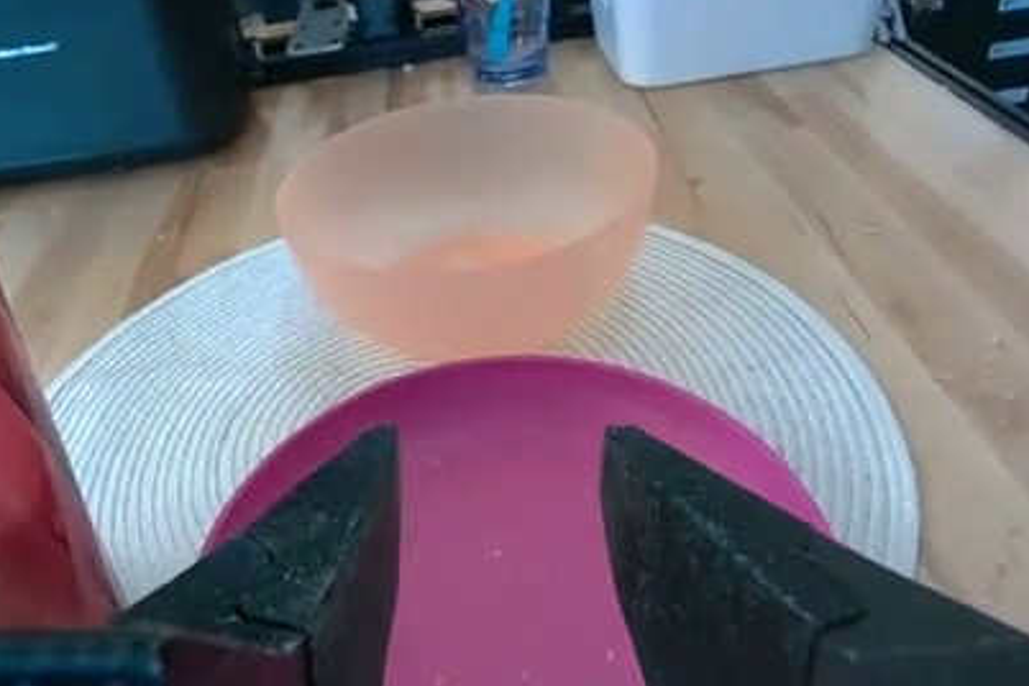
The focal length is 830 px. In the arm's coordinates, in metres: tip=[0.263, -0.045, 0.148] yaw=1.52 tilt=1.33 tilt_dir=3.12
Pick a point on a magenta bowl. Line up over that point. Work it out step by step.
Magenta bowl: pixel (497, 613)
Going straight down, the gripper lands: below the image
Error right in the image ≈ -0.007 m
Error up in the image ≈ 0.090 m
Image right, in the arm's axes = (cos(yaw), sin(yaw)) = (cos(1.52), sin(1.52)) = (0.051, 0.999)
Image up, in the arm's axes = (-sin(yaw), cos(yaw)) = (-0.999, 0.051)
Move = error right × image right + error up × image up = -0.007 × (0.051, 0.999) + 0.090 × (-0.999, 0.051) = (-0.090, -0.002) m
Goal = tip + move = (0.263, -0.045) + (-0.090, -0.002) = (0.173, -0.047) m
Length of the move = √((-0.090)² + (-0.002)²) = 0.090 m
Already lined up (within 0.02 m)? 0.090 ≥ 0.02, so no
